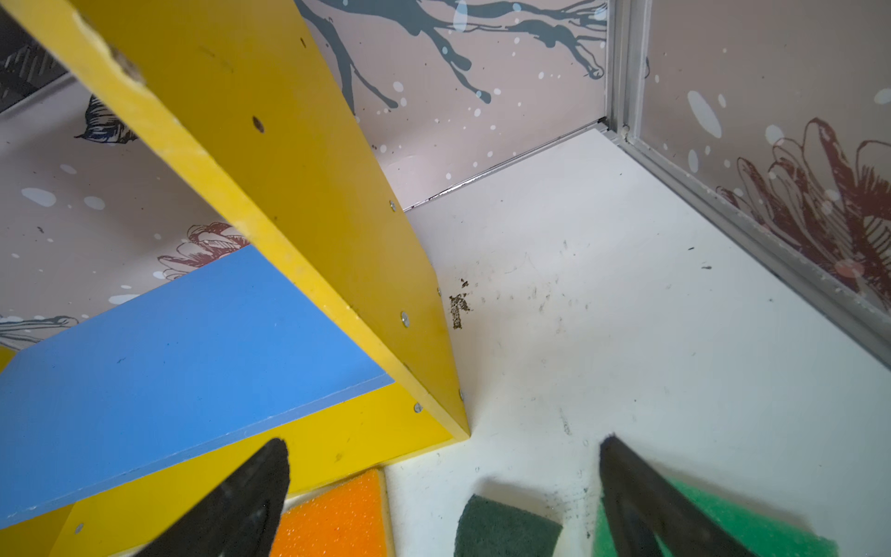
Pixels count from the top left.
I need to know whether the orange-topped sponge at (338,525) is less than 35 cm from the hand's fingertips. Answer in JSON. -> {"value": true}
